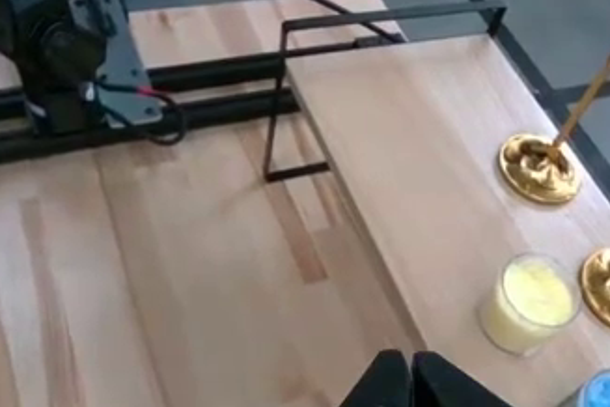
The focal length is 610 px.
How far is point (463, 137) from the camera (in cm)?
47.5
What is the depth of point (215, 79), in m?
0.633
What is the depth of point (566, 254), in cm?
43.7
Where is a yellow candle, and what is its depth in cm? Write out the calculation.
Position in the image: (526, 310)
Opposite edges: (491, 340), (562, 268)
Size in pixels = √((562 - 491)² + (340 - 268)²) = 101 px
True size ≈ 6.3 cm
Depth = focal length × true size / size in pixels = 610 × 6.3 / 101 = 38.0 cm
